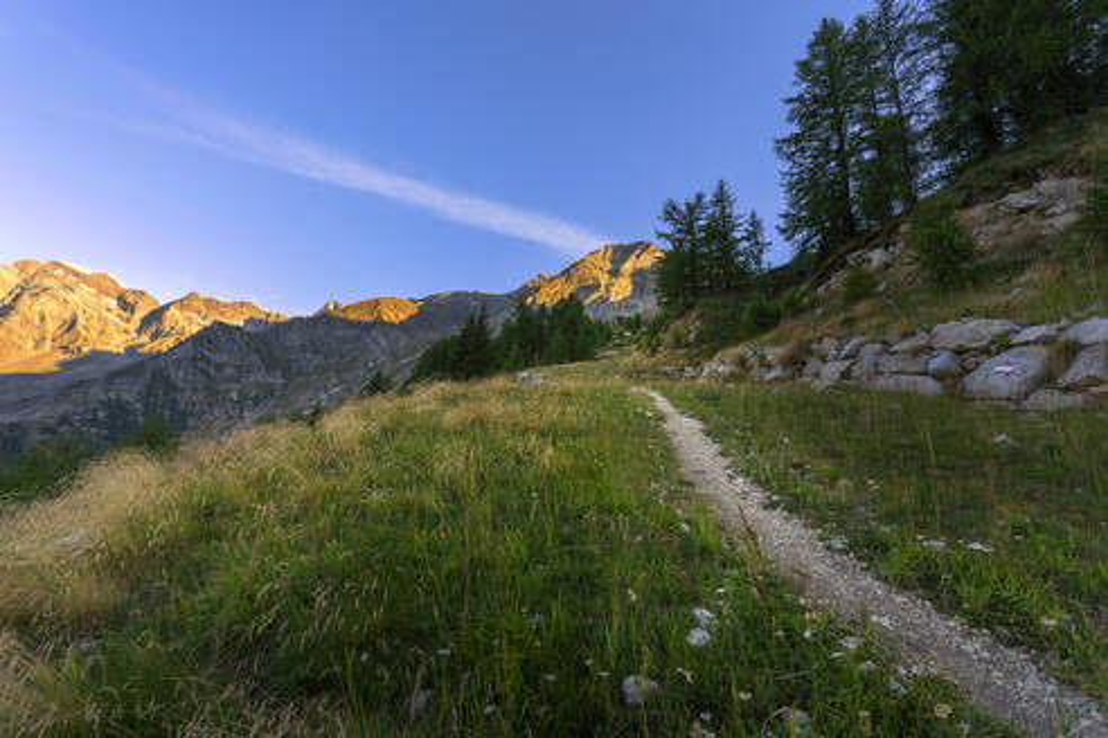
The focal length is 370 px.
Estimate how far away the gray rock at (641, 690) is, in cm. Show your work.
Opposite edges: (620, 689), (658, 689)
Physical size ≈ 22.6 cm
Size in the image = 658 - 620 = 38 px
Depth = focal length × physical size / size in the image = 370 × 22.6 / 38 = 220.1 cm
